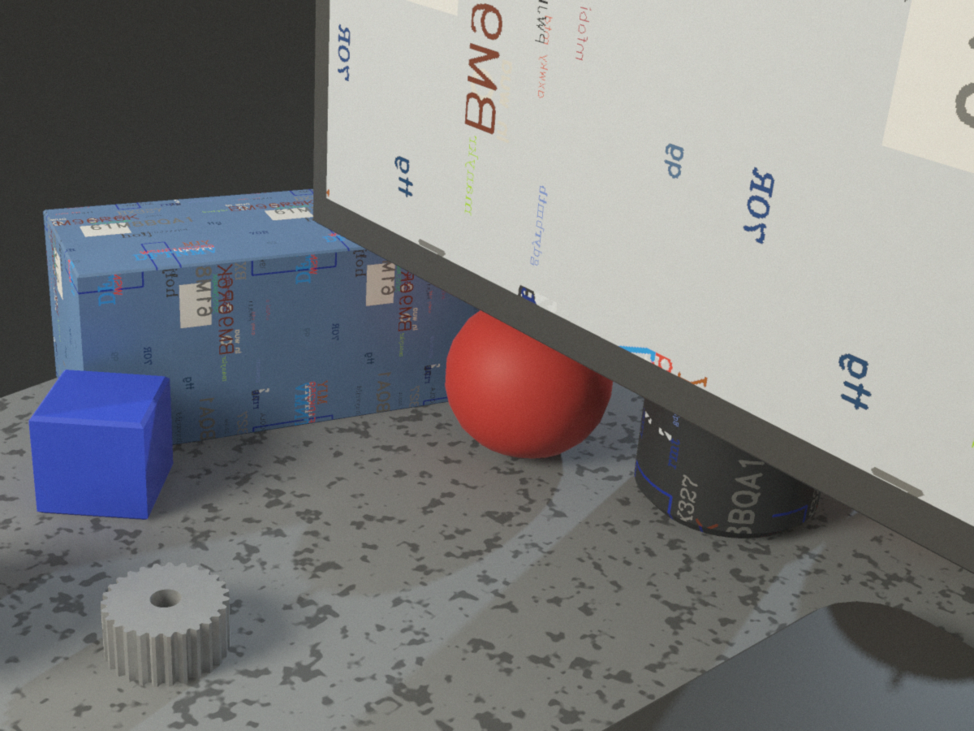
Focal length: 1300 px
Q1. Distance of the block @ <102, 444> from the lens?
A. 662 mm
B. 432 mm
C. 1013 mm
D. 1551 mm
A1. B. 432 mm

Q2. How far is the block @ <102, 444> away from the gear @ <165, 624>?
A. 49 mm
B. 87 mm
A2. B. 87 mm

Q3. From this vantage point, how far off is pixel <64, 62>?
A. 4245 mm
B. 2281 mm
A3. A. 4245 mm

